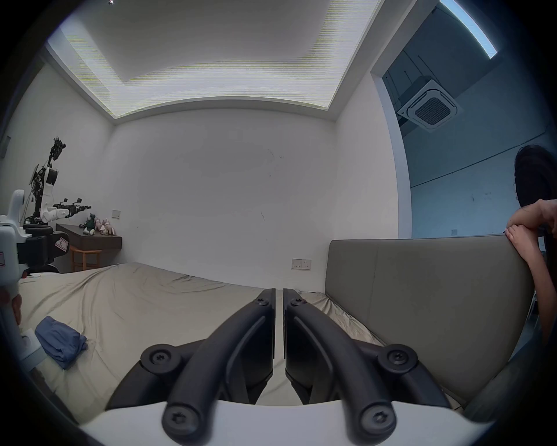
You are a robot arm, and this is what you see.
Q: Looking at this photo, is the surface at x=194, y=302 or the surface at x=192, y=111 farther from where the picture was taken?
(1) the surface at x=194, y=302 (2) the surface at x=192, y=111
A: (2)
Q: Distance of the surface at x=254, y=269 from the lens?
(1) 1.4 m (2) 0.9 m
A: (1)
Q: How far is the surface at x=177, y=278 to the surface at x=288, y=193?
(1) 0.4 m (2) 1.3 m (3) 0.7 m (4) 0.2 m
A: (2)
